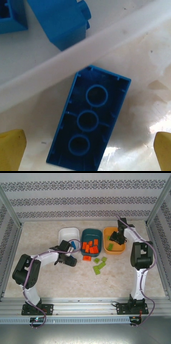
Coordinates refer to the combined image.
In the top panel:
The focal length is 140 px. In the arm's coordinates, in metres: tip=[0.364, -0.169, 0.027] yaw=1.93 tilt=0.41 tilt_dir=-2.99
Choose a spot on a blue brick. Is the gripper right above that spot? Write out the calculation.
Blue brick: at (89, 119)
Going straight down, the gripper lands at: (90, 137)
Offset right in the picture ≈ -0.001 m
Offset up in the picture ≈ 0.014 m
Picture right, in the arm's axes = (cos(yaw), sin(yaw)) = (cos(1.93), sin(1.93)) = (-0.352, 0.936)
Picture up, in the arm's axes = (-sin(yaw), cos(yaw)) = (-0.936, -0.352)
Move = offset right × picture right + offset up × picture up = -0.001 × (-0.352, 0.936) + 0.014 × (-0.936, -0.352) = (-0.013, -0.006) m
Target = tip + move = (0.364, -0.169) + (-0.013, -0.006) = (0.351, -0.175) m
Length of the move = √((-0.013)² + (-0.006)²) = 0.014 m
Lined up (within 0.02 m)? 0.014 < 0.02, so yes
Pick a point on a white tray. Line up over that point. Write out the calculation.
White tray: at (48, 67)
Going straight down, the gripper lands at: (90, 137)
Offset right in the picture ≈ -0.028 m
Offset up in the picture ≈ 0.047 m
Picture right, in the arm's axes = (cos(yaw), sin(yaw)) = (cos(1.93), sin(1.93)) = (-0.352, 0.936)
Picture up, in the arm's axes = (-sin(yaw), cos(yaw)) = (-0.936, -0.352)
Move = offset right × picture right + offset up × picture up = -0.028 × (-0.352, 0.936) + 0.047 × (-0.936, -0.352) = (-0.034, -0.043) m
Target = tip + move = (0.364, -0.169) + (-0.034, -0.043) = (0.330, -0.212) m
Length of the move = √((-0.034)² + (-0.043)²) = 0.055 m
Lined up before moving (within 0.02 m)? 0.055 ≥ 0.02, so no
